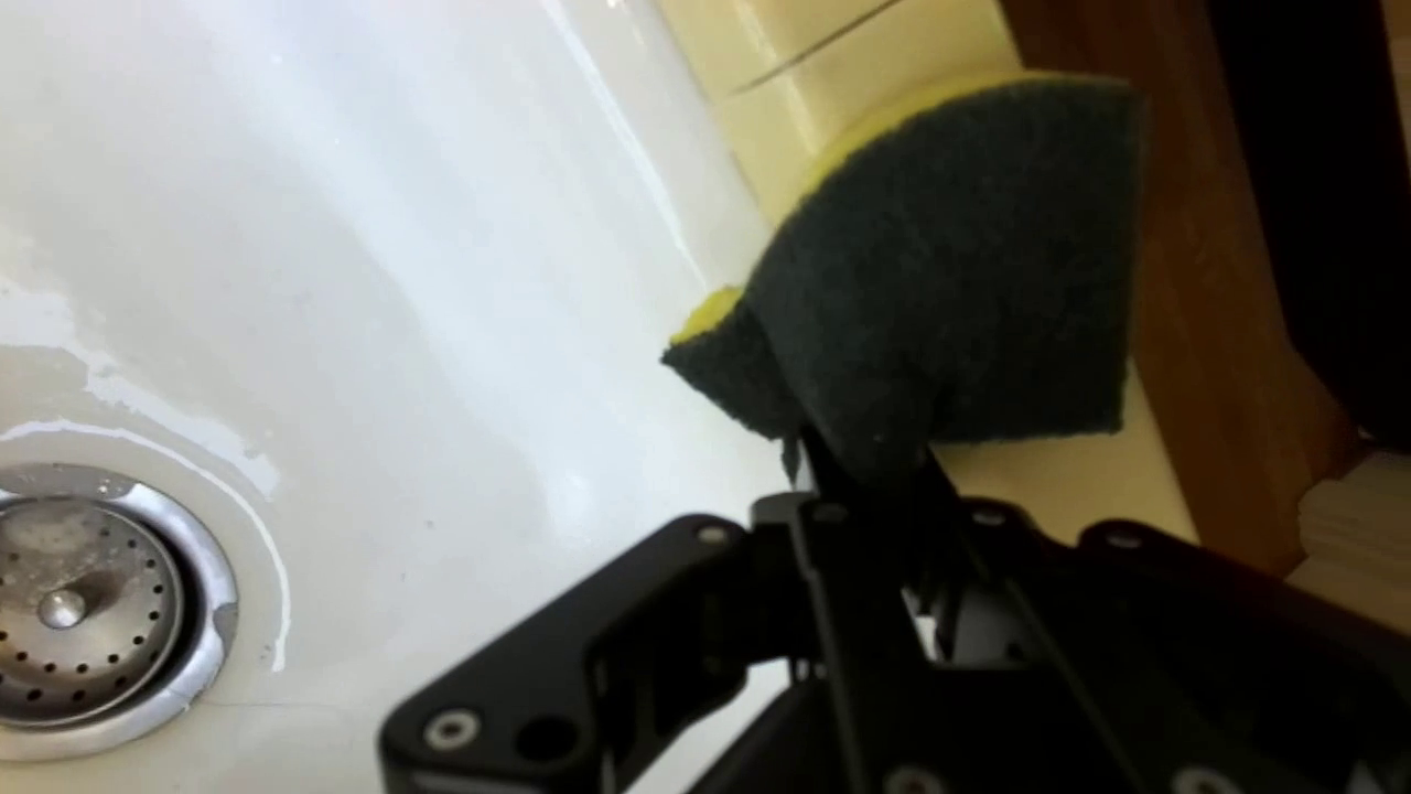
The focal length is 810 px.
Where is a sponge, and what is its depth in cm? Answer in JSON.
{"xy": [923, 321], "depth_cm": 12.8}
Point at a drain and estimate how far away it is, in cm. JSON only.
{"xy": [115, 571], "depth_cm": 29.8}
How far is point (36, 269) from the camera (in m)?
0.26
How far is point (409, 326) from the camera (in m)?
0.30
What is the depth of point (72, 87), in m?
0.26
